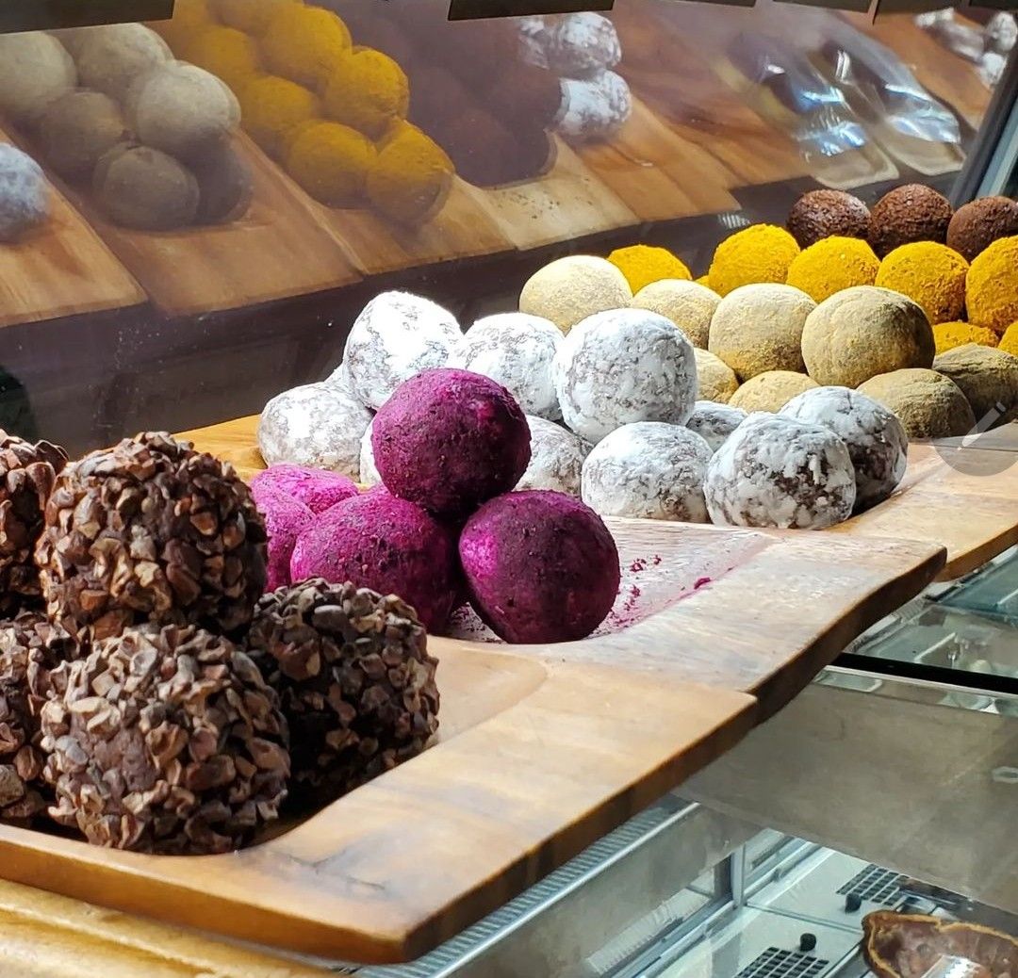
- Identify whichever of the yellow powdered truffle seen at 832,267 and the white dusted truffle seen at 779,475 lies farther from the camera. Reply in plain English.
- From the camera's viewpoint, the farther of the yellow powdered truffle seen at 832,267 and the white dusted truffle seen at 779,475 is the yellow powdered truffle.
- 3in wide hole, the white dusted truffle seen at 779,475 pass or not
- Yes.
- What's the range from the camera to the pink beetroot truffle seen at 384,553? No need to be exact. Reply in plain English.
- Looking through the camera, the pink beetroot truffle seen at 384,553 is about 18in away.
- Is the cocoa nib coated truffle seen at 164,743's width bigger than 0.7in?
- Yes.
